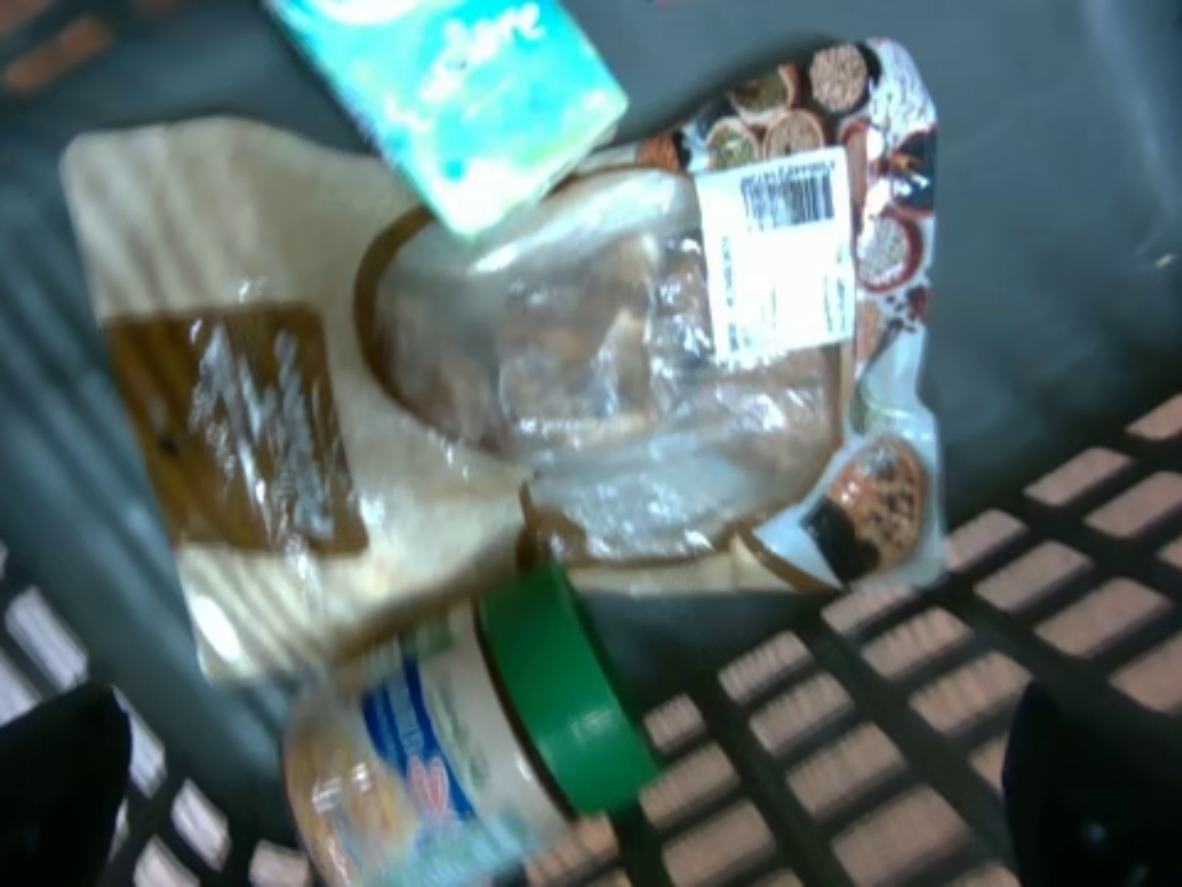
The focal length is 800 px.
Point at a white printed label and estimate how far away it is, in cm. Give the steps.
Location: (776, 200)
Endpoints: (771, 162), (790, 348)
Size in the image = √((790 − 771)² + (348 − 162)²) = 187 px
Actual size ≈ 4.8 cm
Depth = focal length × actual size / size in the image = 800 × 4.8 / 187 = 20.5 cm
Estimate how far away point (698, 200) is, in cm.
20.4
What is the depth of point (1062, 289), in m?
0.248
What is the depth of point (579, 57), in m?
0.192
